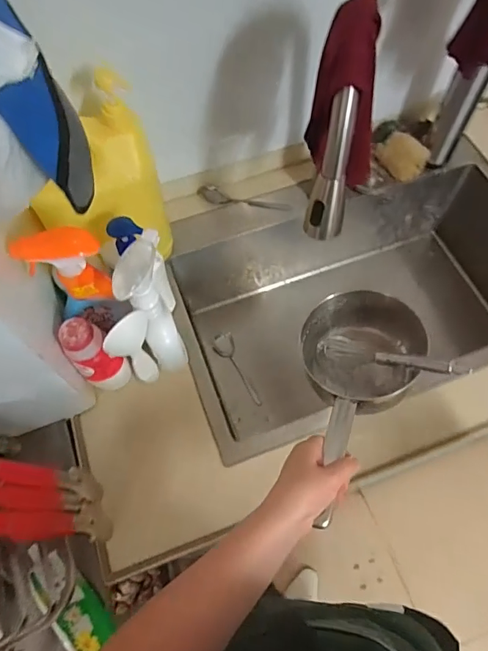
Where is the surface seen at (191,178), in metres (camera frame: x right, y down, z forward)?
(-0.098, -0.275, 0.839)

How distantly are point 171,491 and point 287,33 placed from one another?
0.68m

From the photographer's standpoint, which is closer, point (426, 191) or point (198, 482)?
point (198, 482)

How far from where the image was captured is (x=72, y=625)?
543mm

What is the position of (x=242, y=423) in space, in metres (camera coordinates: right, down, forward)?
(-0.003, 0.195, 0.890)

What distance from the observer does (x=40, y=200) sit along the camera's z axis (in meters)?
0.59

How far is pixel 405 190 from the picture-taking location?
0.92m

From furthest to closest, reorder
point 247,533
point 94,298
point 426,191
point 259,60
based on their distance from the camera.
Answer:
point 426,191 → point 259,60 → point 94,298 → point 247,533

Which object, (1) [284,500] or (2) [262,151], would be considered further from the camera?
(2) [262,151]

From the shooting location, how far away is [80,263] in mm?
523

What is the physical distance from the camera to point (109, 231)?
593 millimetres

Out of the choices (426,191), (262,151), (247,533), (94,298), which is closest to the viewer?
(247,533)

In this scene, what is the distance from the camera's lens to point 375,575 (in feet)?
4.35

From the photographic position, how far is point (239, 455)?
64.7 cm

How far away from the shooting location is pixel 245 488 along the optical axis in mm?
626

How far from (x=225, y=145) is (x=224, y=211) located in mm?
134

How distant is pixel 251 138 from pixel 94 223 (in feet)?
1.10

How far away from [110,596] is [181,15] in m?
0.94

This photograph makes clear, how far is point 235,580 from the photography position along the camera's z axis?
0.39 metres

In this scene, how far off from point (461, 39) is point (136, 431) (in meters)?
0.70

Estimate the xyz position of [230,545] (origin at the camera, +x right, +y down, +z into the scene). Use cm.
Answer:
(-1.2, 19.5, 39.9)

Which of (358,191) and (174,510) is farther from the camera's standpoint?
(358,191)

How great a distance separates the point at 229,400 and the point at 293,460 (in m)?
0.44
